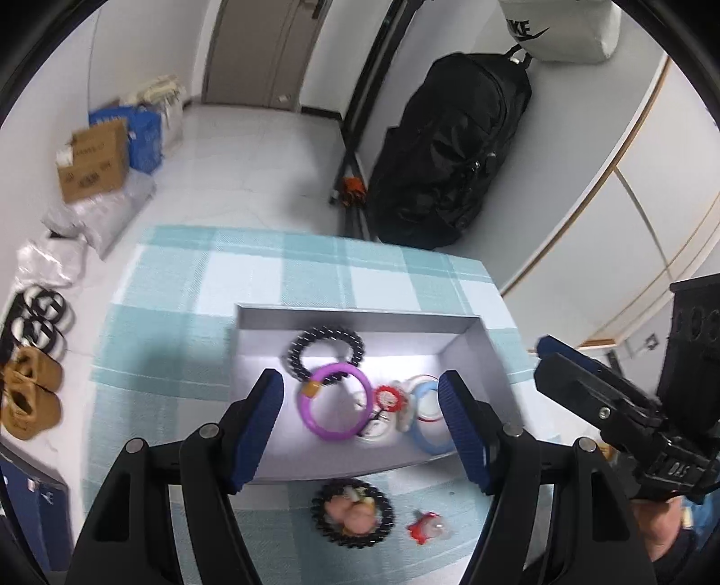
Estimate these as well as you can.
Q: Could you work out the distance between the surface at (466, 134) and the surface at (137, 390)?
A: 0.499 m
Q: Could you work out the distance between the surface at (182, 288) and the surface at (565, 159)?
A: 0.522 m
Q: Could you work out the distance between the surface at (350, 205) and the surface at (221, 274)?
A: 0.925 m
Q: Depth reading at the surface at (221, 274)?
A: 0.230 m
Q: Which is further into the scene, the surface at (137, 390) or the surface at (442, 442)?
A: the surface at (442, 442)
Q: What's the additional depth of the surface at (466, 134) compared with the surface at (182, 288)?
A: 0.138 m
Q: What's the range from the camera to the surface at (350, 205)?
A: 1.070 m
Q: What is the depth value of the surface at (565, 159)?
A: 0.292 m
